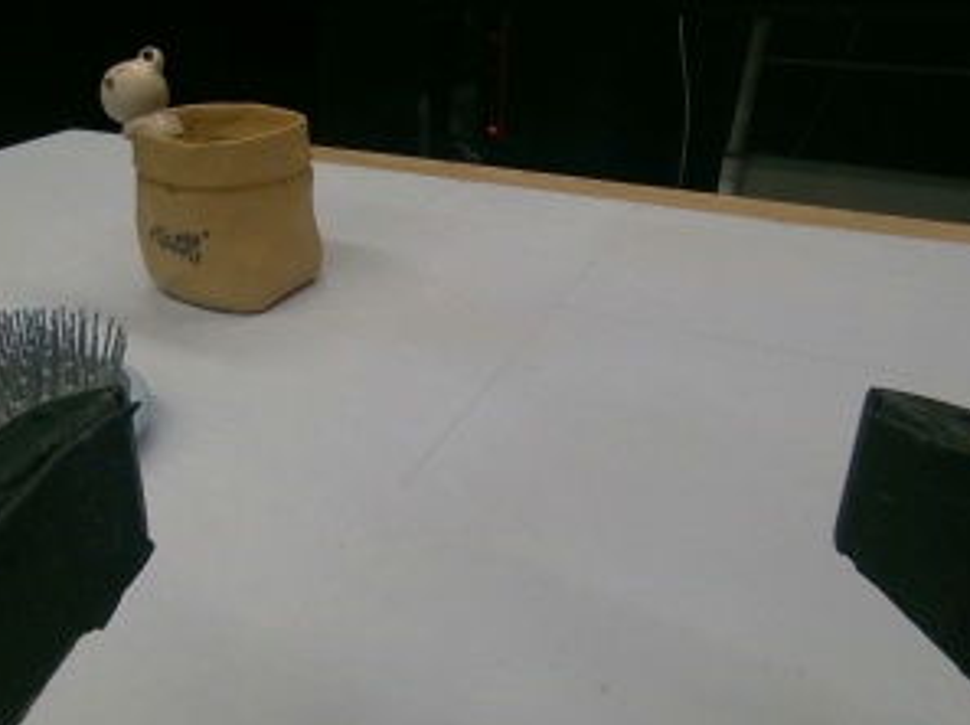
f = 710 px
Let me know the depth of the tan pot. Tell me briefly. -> It's roughly 29.4cm from the lens.
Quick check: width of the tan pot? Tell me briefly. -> My estimate is 7.6cm.
